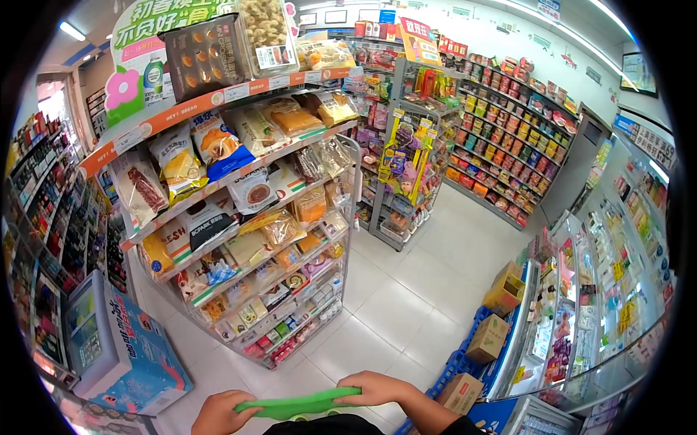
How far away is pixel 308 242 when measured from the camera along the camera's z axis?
884 mm

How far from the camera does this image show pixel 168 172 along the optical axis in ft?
1.066

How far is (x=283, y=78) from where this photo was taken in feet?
1.260

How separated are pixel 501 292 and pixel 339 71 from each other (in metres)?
1.827

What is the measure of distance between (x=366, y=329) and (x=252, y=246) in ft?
3.881

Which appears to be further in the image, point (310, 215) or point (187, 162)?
point (310, 215)

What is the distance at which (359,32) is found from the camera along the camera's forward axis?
7.658 feet

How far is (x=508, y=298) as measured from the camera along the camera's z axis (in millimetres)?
1338

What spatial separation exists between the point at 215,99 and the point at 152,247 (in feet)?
1.174

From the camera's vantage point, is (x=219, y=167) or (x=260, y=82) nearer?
(x=260, y=82)

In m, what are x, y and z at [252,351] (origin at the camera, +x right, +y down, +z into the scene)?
(-0.458, 0.669, 0.927)

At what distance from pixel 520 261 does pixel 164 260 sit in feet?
9.472

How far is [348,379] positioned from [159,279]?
1.573ft

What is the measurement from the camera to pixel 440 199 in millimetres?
2436

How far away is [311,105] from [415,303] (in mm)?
1821

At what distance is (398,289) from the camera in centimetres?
195.0

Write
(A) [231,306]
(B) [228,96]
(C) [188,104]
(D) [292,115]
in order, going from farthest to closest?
(A) [231,306], (D) [292,115], (B) [228,96], (C) [188,104]

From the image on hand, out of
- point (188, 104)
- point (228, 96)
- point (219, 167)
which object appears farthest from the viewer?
point (219, 167)

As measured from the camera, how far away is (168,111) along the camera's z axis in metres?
0.248

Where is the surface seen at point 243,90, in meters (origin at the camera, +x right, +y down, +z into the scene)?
(-0.184, -0.240, 0.333)

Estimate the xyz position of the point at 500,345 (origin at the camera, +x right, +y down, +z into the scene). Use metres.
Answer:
(1.133, 0.900, 1.107)

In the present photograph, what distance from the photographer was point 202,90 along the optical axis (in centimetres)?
27.4

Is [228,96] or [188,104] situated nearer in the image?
[188,104]
